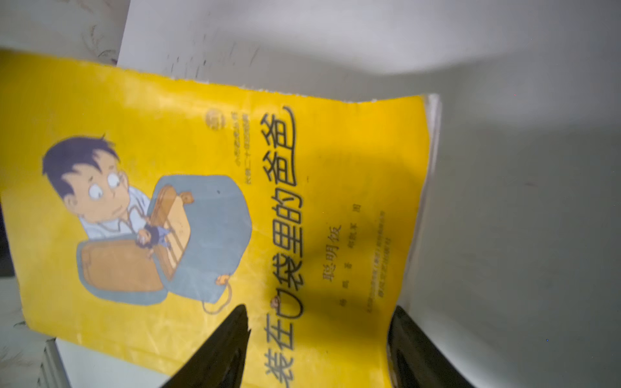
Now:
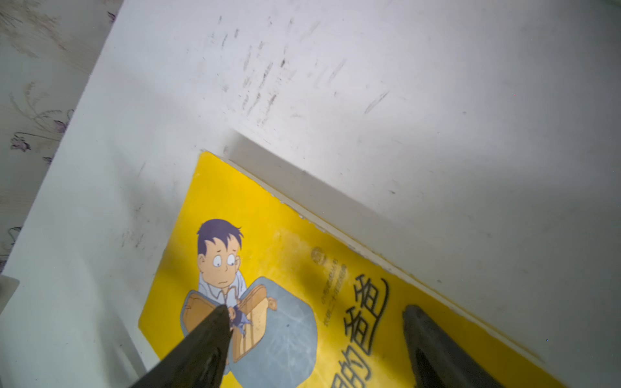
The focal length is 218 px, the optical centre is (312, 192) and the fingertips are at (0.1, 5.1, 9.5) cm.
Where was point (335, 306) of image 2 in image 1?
[251, 161]
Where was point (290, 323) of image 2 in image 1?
[214, 203]
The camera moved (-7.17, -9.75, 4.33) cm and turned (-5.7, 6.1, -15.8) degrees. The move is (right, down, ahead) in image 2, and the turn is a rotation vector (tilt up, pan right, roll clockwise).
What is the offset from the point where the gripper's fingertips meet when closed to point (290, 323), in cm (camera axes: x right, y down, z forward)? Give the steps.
Same point in image 1: (214, 203)
Lens distortion: small
Without the rotation = (214, 203) rotated by (5.7, -6.1, 15.8) degrees = (188, 149)
Parallax in y = 149 - 323 = -174 px
Pixels from centre = 149 - 192 = -43 px
Depth = (focal length × move down - pixels from centre × move ahead) / parallax = (218 × (-9.75) - (-43) × 4.33) / (-174) = (-2125.5 - (-186.19)) / (-174) = -1939.31 / (-174) = 11.1 cm
Right of the camera ≈ -1.1 cm
Down from the camera ≈ 6.2 cm
Offset = (right, down, depth) - fingertips = (-1.1, 6.2, 11.1) - (0.1, 5.1, 9.5) = (-1.2, 1.1, 1.6) cm
Is that point where the fingertips would close? maybe
